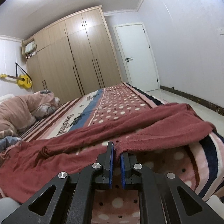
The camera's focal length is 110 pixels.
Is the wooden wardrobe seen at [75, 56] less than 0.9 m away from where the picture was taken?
no
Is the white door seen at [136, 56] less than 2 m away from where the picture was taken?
no
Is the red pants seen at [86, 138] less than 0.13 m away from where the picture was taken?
no
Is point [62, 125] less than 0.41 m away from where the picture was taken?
no
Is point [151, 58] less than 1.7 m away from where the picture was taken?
no
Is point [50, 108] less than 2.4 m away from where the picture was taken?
yes
